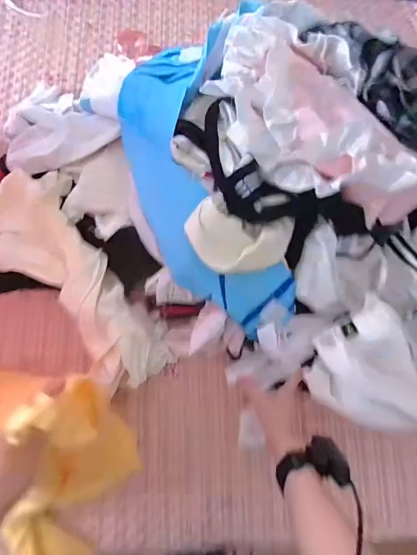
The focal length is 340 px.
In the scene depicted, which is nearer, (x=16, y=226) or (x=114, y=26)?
(x=16, y=226)

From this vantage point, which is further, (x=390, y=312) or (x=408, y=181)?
(x=390, y=312)

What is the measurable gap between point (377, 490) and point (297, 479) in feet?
1.116

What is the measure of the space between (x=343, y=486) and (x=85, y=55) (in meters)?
0.969

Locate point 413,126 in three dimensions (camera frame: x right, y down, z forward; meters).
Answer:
(0.310, -0.228, 0.540)

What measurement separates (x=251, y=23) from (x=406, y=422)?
671 millimetres

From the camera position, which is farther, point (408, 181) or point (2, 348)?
point (2, 348)

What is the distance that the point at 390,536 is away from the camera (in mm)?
660

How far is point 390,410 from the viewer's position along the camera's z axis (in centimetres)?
57.0

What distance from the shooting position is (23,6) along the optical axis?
0.796m

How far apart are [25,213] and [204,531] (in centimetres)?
62.8

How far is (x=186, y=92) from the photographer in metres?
0.558

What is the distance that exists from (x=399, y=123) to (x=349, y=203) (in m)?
0.132

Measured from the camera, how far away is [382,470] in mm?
678

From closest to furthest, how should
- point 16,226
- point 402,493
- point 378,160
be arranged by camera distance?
point 378,160 < point 16,226 < point 402,493

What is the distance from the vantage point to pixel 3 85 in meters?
0.738

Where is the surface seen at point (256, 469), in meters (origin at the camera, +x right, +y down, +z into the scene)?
(0.087, 0.355, 0.633)

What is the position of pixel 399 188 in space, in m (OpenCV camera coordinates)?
(0.290, -0.135, 0.539)

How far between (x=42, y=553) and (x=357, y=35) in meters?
0.956

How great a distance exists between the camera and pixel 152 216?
1.792ft

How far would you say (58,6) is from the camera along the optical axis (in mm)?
812

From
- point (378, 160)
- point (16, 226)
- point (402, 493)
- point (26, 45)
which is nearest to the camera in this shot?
point (378, 160)

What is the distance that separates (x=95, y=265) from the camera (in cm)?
57.7
